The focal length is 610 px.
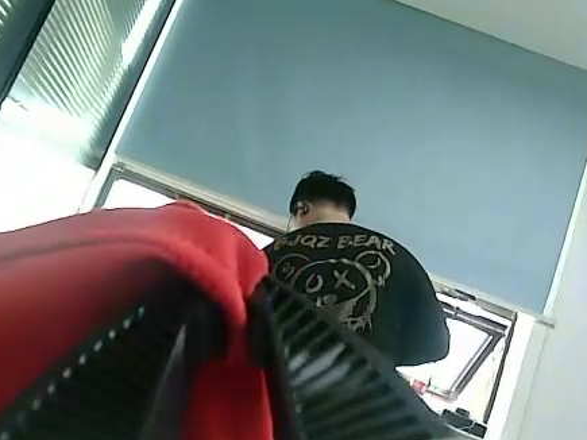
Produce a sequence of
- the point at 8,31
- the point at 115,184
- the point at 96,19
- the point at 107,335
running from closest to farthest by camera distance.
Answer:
1. the point at 107,335
2. the point at 8,31
3. the point at 96,19
4. the point at 115,184

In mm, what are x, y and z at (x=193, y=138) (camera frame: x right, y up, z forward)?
(-407, 333, 2453)

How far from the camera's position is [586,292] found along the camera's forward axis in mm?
2578

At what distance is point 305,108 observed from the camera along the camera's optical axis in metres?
2.51

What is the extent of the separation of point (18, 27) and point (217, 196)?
108.6 cm

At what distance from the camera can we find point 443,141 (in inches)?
100.28

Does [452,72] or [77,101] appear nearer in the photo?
[77,101]

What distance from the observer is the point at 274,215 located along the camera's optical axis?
2442 mm

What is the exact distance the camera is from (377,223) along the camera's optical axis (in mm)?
2488

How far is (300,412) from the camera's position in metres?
0.09

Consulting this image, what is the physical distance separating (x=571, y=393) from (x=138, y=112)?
2073 mm

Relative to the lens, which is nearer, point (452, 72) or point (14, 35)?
point (14, 35)

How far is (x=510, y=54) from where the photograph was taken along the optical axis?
8.593ft

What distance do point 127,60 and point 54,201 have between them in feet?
1.96

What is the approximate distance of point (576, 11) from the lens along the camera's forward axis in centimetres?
235.0

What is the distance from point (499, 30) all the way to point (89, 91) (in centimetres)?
168.4

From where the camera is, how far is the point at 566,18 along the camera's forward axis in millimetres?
2397

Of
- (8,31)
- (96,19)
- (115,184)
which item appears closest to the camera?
(8,31)

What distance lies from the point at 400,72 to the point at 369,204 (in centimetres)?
58.1

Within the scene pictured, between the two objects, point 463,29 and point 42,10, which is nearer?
point 42,10

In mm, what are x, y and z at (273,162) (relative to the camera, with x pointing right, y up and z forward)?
(-83, 235, 2474)

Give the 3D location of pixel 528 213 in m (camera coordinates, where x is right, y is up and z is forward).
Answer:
(0.963, 0.027, 2.556)

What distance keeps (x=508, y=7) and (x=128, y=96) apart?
1546 mm
